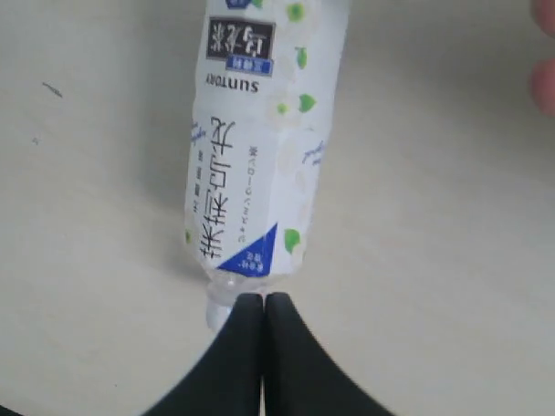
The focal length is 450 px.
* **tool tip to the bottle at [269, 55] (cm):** 10.5
